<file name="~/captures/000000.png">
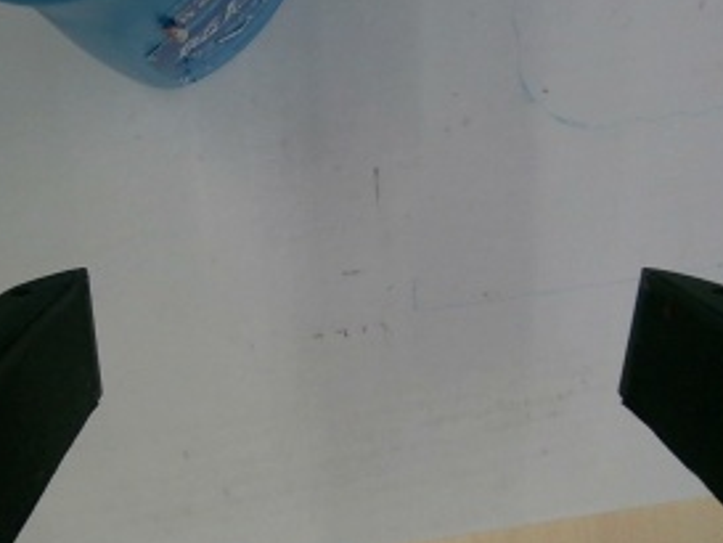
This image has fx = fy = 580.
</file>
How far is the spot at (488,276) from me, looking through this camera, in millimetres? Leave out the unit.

267

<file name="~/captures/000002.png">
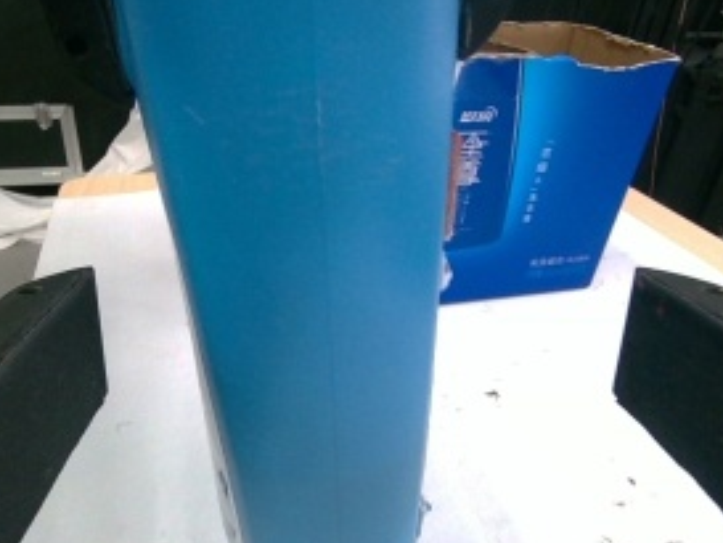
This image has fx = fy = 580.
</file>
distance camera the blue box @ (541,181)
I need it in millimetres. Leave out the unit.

362

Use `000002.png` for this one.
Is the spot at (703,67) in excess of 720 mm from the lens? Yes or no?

yes

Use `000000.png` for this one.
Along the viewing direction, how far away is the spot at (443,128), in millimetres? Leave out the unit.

246

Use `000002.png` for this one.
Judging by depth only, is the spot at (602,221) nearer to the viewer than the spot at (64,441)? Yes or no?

no

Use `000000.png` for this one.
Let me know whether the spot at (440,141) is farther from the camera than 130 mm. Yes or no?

yes

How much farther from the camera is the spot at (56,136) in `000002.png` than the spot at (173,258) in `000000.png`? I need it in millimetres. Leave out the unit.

1540

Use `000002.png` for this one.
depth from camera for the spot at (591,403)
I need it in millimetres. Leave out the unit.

328

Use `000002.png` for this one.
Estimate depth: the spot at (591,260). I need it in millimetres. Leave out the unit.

416

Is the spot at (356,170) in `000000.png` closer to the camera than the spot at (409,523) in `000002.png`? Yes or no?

no

